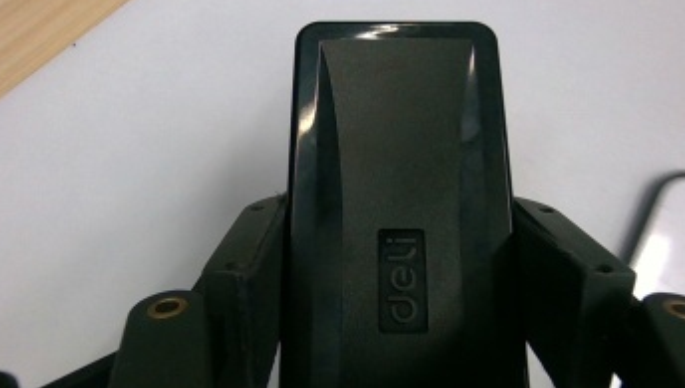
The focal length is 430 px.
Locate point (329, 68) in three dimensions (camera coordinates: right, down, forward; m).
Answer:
(-0.003, -0.027, 0.092)

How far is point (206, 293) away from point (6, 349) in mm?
130

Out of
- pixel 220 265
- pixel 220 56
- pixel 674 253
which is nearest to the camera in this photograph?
pixel 220 265

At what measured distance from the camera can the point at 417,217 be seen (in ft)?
0.278

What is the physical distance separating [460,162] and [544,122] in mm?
124

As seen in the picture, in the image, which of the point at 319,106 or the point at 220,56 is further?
the point at 220,56

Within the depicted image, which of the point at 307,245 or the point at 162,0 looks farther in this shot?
the point at 162,0

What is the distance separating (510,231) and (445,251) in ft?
0.047

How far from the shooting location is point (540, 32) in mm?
210

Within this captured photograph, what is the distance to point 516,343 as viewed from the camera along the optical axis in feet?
0.258

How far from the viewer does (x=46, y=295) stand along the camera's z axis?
0.519 ft

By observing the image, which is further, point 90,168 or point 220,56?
point 220,56

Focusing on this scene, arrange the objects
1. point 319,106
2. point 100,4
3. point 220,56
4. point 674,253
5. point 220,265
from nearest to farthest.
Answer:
point 220,265
point 319,106
point 674,253
point 220,56
point 100,4

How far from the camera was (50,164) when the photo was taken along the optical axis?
0.179 meters

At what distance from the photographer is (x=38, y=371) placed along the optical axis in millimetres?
148

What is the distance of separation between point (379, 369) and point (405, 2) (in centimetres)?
19.3

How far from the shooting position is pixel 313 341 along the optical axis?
7.4cm

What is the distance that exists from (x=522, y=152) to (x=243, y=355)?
153 millimetres

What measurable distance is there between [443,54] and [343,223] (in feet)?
0.140

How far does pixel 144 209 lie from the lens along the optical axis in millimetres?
172

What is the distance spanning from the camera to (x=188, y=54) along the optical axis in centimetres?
20.3

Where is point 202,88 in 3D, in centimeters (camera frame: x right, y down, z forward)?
(-6.2, -4.7, 19.5)

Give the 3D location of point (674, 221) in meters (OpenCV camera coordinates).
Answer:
(0.132, 0.011, 0.166)
